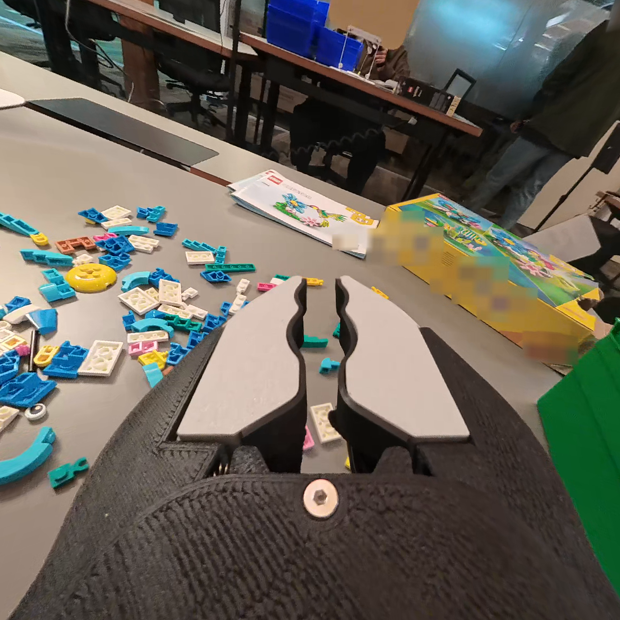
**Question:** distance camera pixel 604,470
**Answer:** ~18.3 centimeters

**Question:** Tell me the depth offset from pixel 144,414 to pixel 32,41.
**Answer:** ~251.3 centimeters

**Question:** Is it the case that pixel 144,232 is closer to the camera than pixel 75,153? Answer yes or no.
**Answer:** Yes

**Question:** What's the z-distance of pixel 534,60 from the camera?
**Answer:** ~257.6 centimeters

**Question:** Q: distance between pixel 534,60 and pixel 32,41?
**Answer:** ~462.6 centimeters

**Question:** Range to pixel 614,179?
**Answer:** ~293.7 centimeters

